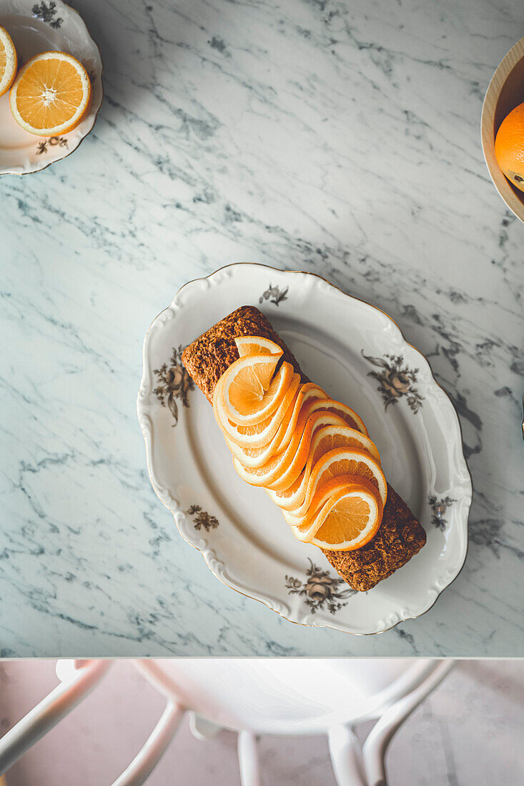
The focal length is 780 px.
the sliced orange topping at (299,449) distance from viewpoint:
634mm
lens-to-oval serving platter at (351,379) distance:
727mm
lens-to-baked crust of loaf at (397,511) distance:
689mm
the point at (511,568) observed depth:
727mm
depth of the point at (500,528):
728mm
